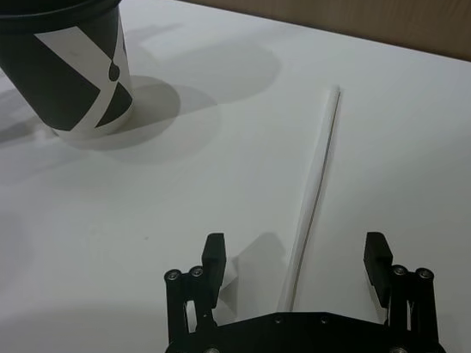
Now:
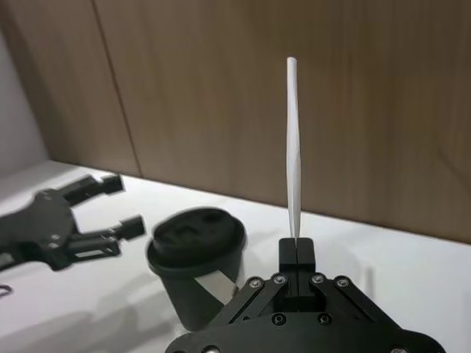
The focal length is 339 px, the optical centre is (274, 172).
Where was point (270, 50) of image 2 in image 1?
out of view
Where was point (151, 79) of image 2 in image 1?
out of view
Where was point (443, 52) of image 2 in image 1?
out of view
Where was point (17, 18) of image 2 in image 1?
out of view
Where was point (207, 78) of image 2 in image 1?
out of view
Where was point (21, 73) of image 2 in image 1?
out of view
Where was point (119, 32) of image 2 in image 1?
out of view
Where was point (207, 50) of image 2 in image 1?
out of view
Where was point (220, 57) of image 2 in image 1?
out of view
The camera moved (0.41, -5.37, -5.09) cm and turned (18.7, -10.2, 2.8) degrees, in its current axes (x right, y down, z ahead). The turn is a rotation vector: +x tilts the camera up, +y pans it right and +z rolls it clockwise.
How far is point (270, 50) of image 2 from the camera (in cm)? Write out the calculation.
Same point in image 1: out of view, so can't triangulate
Depth ≈ 41.3 cm
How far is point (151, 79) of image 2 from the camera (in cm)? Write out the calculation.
Same point in image 1: out of view, so can't triangulate
Depth ≈ 54.1 cm
